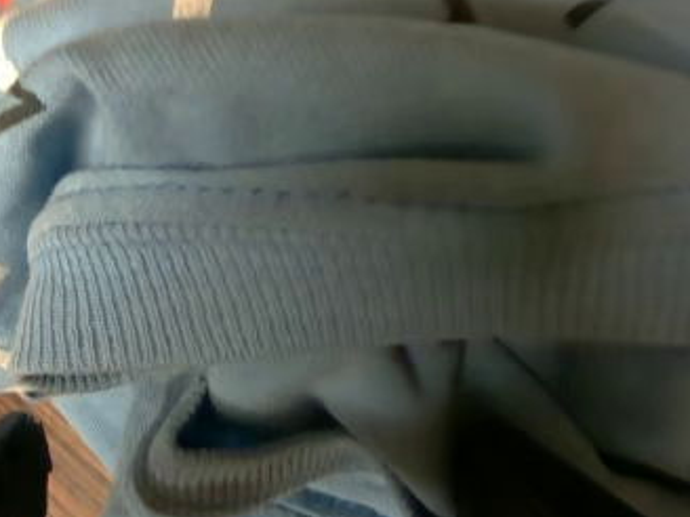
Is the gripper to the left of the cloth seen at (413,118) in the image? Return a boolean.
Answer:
true
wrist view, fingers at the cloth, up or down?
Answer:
up
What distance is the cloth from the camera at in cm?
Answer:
7.1 cm
